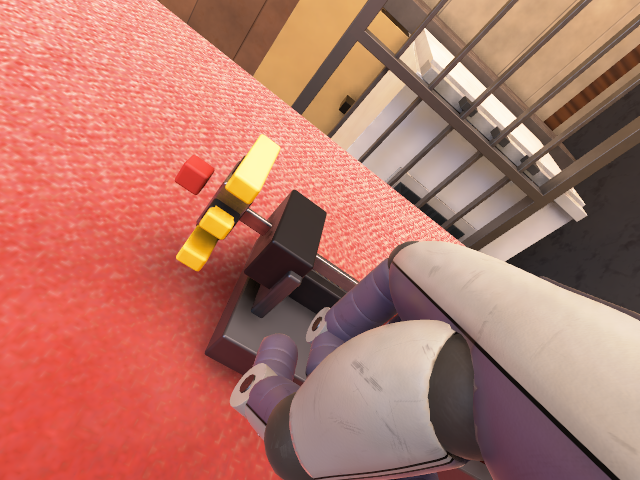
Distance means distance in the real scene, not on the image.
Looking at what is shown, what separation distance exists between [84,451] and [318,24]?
52.18 inches

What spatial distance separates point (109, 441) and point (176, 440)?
3.3cm

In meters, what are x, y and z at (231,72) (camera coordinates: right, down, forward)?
(-0.114, -0.216, 0.497)

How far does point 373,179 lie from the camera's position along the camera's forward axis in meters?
0.575

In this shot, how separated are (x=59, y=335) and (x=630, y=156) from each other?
1.665m

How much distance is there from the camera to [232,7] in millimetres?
1643

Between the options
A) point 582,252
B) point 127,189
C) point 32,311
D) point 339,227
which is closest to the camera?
point 32,311

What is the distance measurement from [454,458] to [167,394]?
18.6 cm

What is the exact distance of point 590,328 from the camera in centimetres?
6.2

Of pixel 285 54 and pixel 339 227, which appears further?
pixel 285 54

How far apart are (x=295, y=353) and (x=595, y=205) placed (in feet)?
4.935

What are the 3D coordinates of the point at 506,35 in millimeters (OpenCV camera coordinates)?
(751, -824, 1553)

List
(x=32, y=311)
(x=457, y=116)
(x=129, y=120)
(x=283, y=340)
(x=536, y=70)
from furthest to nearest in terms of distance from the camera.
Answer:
(x=536, y=70) > (x=457, y=116) > (x=129, y=120) > (x=32, y=311) > (x=283, y=340)

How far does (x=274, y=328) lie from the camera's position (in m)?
0.257

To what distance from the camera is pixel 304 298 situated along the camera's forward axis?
280 mm

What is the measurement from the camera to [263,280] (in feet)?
0.782

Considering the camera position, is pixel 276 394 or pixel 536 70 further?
pixel 536 70

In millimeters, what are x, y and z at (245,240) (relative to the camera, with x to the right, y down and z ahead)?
(-64, 0, 331)

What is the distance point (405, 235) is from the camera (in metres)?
0.529

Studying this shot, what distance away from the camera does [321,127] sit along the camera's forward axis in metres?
1.448

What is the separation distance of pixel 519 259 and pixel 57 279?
153.7cm

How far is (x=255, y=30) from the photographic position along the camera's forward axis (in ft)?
5.525
